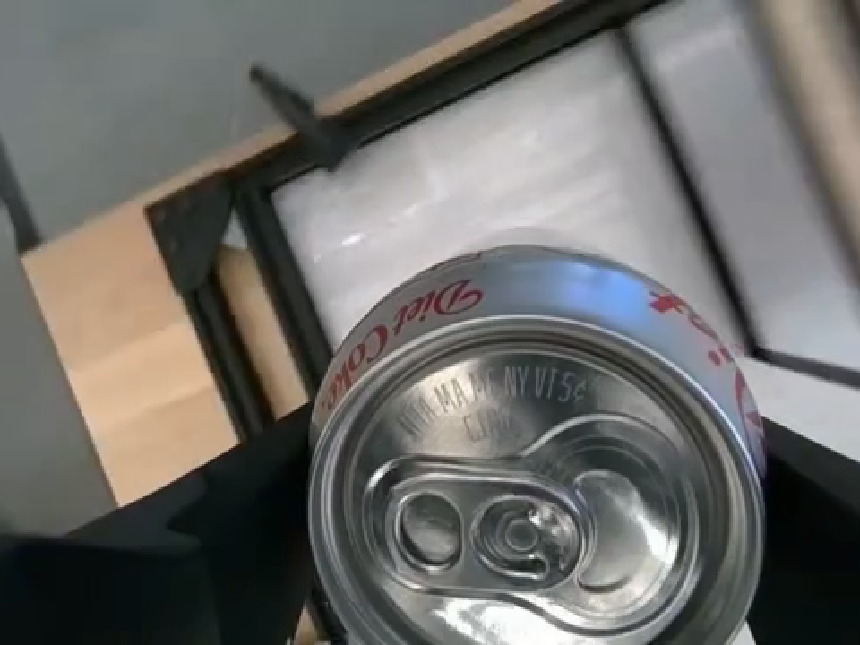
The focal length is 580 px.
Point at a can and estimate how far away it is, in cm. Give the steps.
Pixel: (538, 475)
Opposite edges: (314, 445), (762, 445)
Size in pixels = 762 − 314 = 448 px
Actual size ≈ 6.4 cm
Distance from the camera = focal length × actual size ÷ size in pixels = 580 × 6.4 ÷ 448 = 8.3 cm
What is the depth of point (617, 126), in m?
0.33
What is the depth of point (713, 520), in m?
0.08
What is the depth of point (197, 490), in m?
0.07
